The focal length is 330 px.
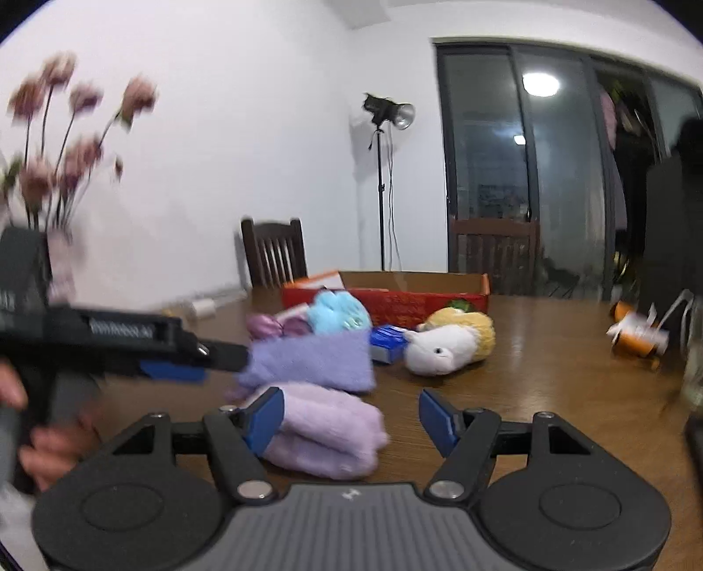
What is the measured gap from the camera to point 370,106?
5.536 feet

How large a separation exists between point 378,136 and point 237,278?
1.297 metres

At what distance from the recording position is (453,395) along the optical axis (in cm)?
30.3

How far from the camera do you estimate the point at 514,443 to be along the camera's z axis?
0.274 ft

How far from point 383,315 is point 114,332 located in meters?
0.375

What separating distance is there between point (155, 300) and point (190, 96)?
66.1 centimetres

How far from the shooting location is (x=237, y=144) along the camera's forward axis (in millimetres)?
1022

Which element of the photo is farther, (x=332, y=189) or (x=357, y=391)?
(x=332, y=189)

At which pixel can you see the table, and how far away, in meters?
[549,374], 0.324 meters

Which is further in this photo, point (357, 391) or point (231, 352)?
point (357, 391)

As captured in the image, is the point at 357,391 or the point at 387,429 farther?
the point at 357,391

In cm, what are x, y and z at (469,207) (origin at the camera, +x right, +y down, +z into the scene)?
(78.1, -74.0, 199.7)

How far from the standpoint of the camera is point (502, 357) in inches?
15.08

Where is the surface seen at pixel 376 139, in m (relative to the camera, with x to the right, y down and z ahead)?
(0.160, -1.162, 1.907)

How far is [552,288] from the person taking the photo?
1939 mm

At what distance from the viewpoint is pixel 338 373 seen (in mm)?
313

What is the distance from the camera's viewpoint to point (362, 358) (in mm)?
330

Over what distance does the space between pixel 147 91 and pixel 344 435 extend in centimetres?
66.1
